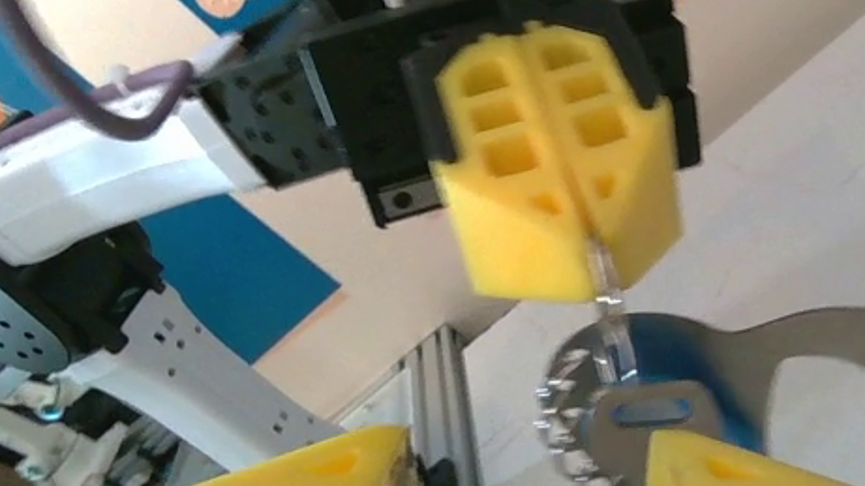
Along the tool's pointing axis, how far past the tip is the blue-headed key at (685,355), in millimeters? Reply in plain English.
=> The gripper's remaining advance to be level with the blue-headed key at (685,355) is 47 millimeters.
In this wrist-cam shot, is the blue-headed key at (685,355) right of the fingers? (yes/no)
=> Yes
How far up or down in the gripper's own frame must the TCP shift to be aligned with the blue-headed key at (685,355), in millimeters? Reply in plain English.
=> The TCP, moving up or down in the tool frame to center on the blue-headed key at (685,355), needs to go 21 millimeters down.
